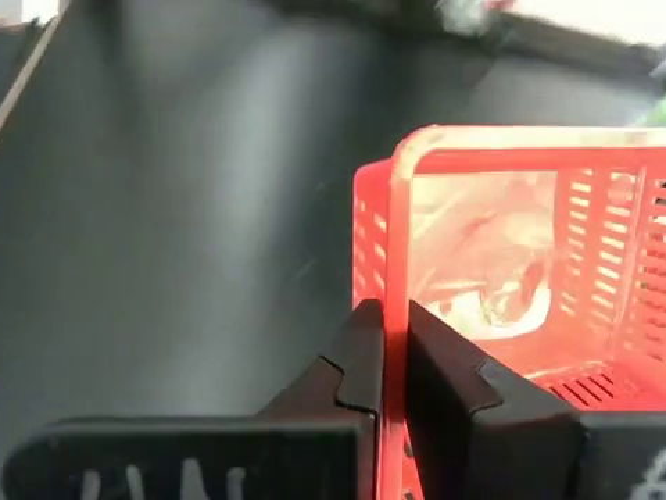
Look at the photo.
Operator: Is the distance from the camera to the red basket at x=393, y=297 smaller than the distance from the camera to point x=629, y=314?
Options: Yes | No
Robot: Yes
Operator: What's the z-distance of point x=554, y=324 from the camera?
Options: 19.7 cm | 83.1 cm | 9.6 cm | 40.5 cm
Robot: 19.7 cm
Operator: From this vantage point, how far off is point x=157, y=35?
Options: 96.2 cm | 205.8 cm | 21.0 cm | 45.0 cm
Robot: 45.0 cm
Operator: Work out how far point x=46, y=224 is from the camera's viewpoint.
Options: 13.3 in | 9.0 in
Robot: 13.3 in
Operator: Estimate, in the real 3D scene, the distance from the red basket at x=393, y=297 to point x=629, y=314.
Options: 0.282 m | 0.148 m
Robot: 0.148 m
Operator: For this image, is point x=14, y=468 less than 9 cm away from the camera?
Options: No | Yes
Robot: Yes
